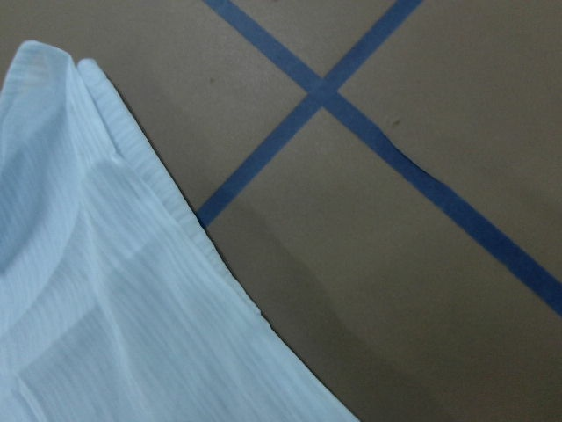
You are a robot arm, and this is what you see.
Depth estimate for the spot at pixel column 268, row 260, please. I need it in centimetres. Somewhere near 19.5 centimetres.
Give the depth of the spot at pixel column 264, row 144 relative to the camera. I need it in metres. It's 0.206 metres away.
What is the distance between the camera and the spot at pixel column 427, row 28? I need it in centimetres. It's about 19.2 centimetres away.
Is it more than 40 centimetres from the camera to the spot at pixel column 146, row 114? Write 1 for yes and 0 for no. 0
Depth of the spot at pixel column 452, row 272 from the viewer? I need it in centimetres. 17.3 centimetres or so.
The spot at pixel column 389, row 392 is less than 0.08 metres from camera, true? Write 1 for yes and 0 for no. 0
